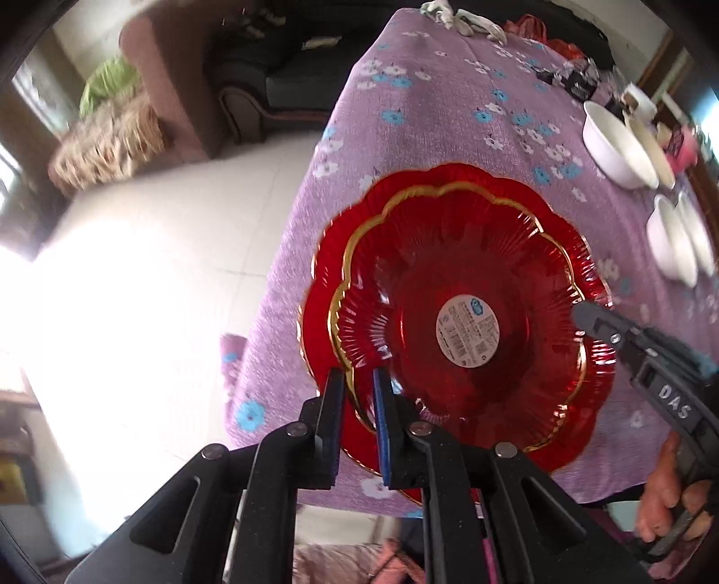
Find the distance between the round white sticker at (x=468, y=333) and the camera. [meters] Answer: 0.157
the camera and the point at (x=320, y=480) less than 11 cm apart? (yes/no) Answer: Yes.
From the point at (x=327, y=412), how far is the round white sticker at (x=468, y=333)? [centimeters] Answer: 10.4
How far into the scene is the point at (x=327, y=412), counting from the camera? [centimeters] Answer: 8.8
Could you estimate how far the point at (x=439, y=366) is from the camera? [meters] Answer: 0.151
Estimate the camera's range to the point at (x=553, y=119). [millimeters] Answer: 251
